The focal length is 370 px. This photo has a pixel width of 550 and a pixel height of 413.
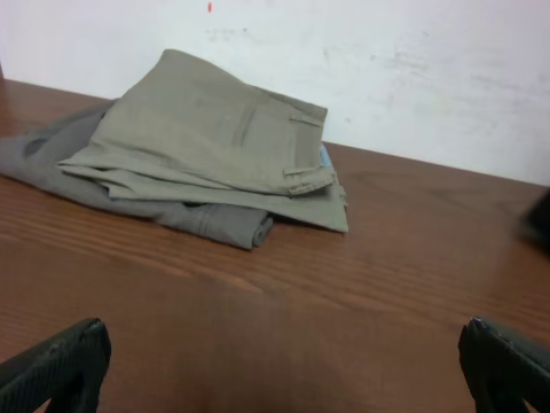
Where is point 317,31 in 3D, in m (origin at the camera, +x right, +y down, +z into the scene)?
(0.060, -0.243, 0.514)

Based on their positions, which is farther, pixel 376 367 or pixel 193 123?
pixel 193 123

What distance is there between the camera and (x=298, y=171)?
0.406m

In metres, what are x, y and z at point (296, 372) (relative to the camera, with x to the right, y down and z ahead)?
(0.015, 0.116, 0.259)

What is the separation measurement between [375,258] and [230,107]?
0.272 metres

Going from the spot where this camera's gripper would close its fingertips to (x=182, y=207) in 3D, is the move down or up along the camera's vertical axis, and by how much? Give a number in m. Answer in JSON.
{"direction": "up", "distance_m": 0.033}

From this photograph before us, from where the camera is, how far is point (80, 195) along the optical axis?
1.190ft

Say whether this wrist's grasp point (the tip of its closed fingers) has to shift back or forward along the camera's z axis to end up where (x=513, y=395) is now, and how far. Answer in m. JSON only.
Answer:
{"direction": "back", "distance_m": 0.021}

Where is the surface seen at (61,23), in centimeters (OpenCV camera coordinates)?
(-31.7, -27.2, 55.9)

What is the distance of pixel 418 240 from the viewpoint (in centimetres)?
41.3

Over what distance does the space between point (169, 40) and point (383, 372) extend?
20.37 inches

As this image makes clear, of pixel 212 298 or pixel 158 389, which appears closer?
pixel 158 389

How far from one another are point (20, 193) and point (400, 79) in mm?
495

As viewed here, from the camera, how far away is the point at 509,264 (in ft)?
1.303

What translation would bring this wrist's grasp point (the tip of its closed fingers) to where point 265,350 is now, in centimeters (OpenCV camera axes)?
(-0.9, 7.1, 17.6)

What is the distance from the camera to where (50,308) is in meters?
0.276

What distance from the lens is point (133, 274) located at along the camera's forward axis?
314mm

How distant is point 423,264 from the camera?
379mm

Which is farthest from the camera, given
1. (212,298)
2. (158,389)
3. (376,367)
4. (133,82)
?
(133,82)

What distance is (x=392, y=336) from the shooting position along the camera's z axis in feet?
0.971

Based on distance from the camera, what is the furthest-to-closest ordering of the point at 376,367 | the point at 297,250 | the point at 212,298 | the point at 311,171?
the point at 311,171, the point at 297,250, the point at 212,298, the point at 376,367

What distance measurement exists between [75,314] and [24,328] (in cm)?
3.1

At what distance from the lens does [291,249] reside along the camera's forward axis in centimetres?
36.9

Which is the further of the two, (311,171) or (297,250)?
(311,171)

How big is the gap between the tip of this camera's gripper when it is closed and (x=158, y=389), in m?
0.181

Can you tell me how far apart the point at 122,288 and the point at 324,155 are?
33.5cm

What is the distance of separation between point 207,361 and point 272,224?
0.158 m
